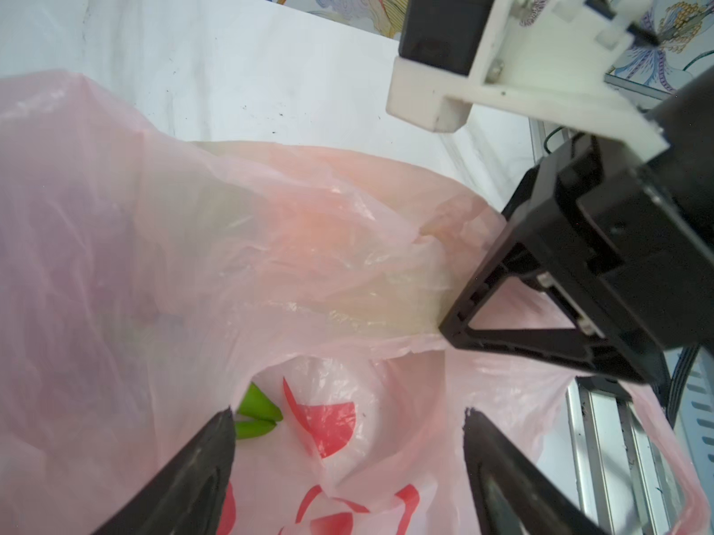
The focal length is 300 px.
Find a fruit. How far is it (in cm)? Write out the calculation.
Position in the image: (256, 411)
Opposite edges: (240, 405), (267, 433)
Size in the image = sqrt((267 - 240)^2 + (433 - 405)^2) = 39 px
True size: about 2.1 cm
Distance = focal length * true size / size in the image = 300 * 2.1 / 39 = 16.2 cm
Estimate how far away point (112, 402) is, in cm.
15.7
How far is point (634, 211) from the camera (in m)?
0.08
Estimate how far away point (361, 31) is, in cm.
36.2
